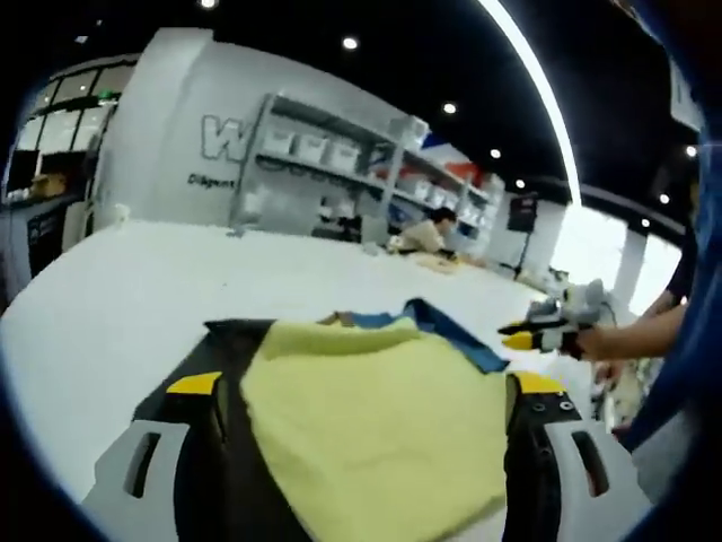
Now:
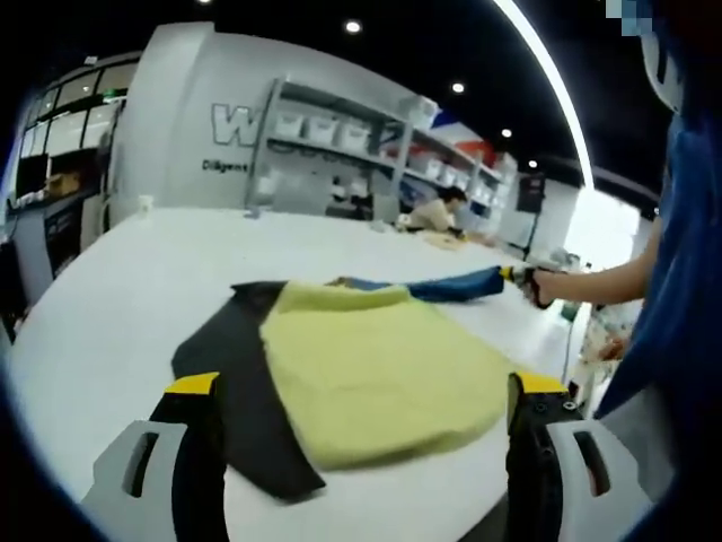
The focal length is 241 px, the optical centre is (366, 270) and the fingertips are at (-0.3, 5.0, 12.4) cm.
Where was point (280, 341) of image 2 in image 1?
[268, 400]
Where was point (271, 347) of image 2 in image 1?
[257, 410]
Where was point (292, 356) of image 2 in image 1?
[285, 420]
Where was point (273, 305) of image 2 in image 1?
[257, 351]
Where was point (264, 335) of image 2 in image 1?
[247, 394]
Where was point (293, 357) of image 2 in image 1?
[286, 422]
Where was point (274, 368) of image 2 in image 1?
[263, 442]
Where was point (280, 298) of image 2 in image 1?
[265, 342]
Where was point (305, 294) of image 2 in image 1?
[296, 335]
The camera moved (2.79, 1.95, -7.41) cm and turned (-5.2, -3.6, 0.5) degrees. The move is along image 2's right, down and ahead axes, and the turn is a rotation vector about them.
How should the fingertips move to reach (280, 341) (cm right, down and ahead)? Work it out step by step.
In image 1: (268, 400)
Lens distortion: too large to triangulate
Depth by eye ≈ 28.3 cm
Right of the camera ≈ -10.9 cm
Down from the camera ≈ 9.1 cm
Offset = (right, down, depth) - fingertips = (-10.9, 9.1, 28.3) - (-0.3, 5.0, 12.4) = (-10.6, 4.1, 15.9) cm
Between the fingers? no
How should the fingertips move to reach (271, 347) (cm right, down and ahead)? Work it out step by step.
In image 1: (257, 410)
Lens distortion: too large to triangulate
Depth by eye ≈ 26.6 cm
Right of the camera ≈ -11.5 cm
Down from the camera ≈ 9.4 cm
Offset = (right, down, depth) - fingertips = (-11.5, 9.4, 26.6) - (-0.3, 5.0, 12.4) = (-11.2, 4.4, 14.2) cm
Between the fingers? no
